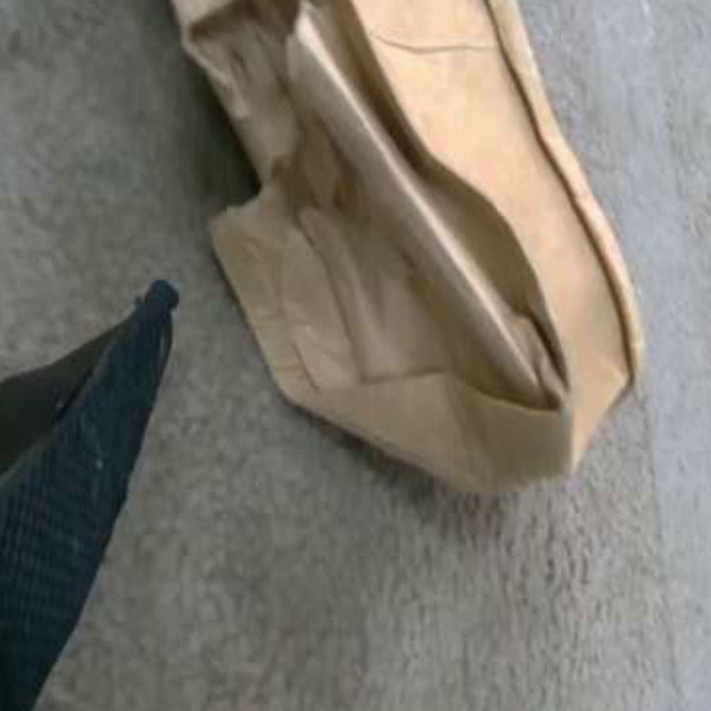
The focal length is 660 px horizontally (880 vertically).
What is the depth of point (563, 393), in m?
0.122
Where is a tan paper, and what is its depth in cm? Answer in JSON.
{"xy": [426, 271], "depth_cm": 12.6}
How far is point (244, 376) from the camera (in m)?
0.147
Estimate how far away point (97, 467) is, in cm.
9.2
